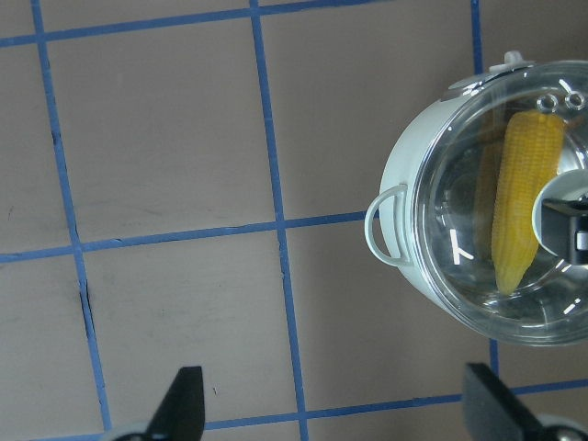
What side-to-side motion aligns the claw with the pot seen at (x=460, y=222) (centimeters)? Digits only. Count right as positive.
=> +16.2
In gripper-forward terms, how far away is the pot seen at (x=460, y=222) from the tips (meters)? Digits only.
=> 0.294
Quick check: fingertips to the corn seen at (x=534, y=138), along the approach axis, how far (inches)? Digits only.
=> 9.6
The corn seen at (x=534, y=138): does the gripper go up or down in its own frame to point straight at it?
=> up
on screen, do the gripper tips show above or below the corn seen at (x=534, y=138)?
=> below
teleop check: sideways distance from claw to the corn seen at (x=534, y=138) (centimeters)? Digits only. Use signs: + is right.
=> +20.7
